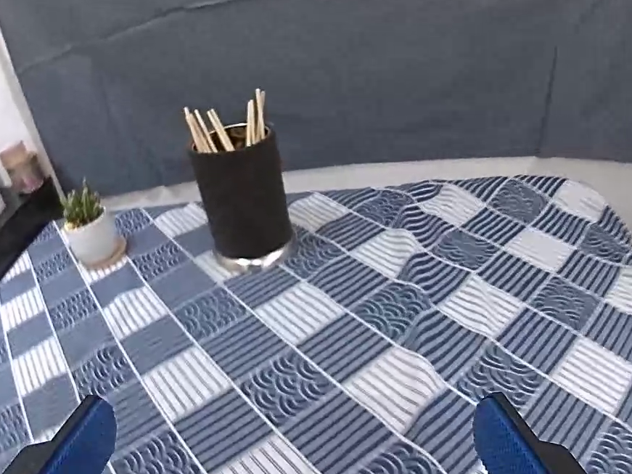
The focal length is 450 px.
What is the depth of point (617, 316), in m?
0.40
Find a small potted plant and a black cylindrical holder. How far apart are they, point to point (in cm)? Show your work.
Small potted plant: pixel (91, 223), depth ≈ 59.5 cm
Black cylindrical holder: pixel (243, 205), depth ≈ 52.4 cm
Gap in the image plane ≈ 22.9 cm
Depth gap = 59.5 - 52.4 = 7.1 cm
Straight-line distance = √(gap in the image plane² + depth gap²) = √(22.9² + 7.1²) = 24.0 cm
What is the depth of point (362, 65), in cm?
62.5
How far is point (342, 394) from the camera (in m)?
0.41
